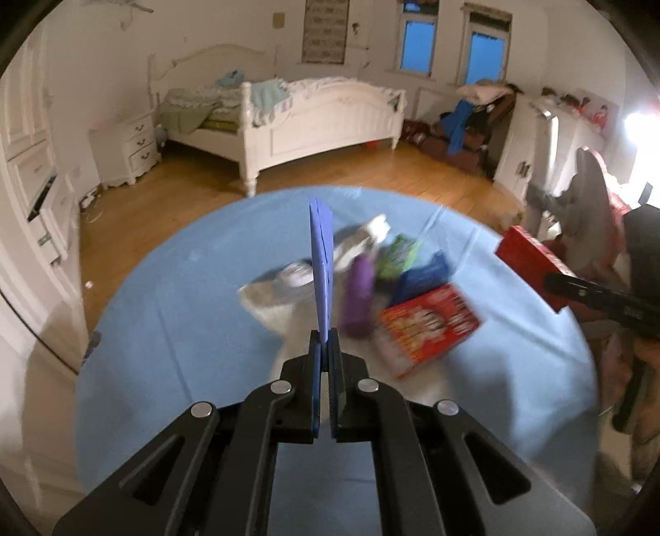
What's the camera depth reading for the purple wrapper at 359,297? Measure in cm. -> around 21.6 cm
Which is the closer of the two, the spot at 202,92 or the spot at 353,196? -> the spot at 353,196
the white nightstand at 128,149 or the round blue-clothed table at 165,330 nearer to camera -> the round blue-clothed table
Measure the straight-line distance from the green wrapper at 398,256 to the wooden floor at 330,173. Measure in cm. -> around 170.9 cm
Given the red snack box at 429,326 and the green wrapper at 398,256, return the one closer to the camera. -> the red snack box
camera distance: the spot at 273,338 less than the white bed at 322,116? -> yes
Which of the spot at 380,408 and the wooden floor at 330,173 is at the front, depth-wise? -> the spot at 380,408
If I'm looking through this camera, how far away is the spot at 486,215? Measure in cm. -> around 161.2 cm
